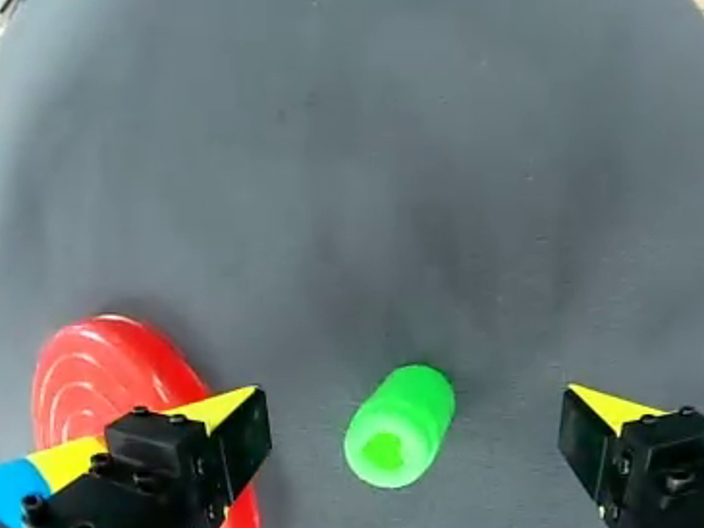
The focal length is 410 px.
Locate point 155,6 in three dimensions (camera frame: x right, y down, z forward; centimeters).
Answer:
(-15.0, -17.7, 22.4)

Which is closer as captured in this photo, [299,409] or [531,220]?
[531,220]

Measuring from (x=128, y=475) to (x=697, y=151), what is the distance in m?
0.207

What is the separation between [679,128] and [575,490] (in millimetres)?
154

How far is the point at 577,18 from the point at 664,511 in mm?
183

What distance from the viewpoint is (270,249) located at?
173mm

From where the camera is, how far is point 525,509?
0.131 meters

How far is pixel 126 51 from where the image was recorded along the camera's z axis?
0.747ft

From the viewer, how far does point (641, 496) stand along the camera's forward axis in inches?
2.10

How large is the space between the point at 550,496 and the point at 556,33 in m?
0.194

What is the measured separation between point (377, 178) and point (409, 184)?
14 mm

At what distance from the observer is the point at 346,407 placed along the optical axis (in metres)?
0.158

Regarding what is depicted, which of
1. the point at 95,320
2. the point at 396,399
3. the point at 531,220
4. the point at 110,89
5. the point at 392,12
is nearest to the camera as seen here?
the point at 396,399

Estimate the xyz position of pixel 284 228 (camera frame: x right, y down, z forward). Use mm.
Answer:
(-29, -15, 171)

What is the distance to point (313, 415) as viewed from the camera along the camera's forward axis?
0.163 m

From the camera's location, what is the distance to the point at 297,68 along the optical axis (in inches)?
6.94

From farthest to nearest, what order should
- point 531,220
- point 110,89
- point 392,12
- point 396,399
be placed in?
point 110,89 → point 392,12 → point 531,220 → point 396,399

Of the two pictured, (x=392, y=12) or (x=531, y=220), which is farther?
(x=392, y=12)

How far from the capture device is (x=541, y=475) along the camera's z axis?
0.131 meters

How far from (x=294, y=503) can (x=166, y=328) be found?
0.104 m

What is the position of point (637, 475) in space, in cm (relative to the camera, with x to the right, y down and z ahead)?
(5.3, 4.2, 5.7)

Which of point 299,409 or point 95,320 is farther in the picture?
point 95,320

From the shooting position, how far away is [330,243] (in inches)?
6.45
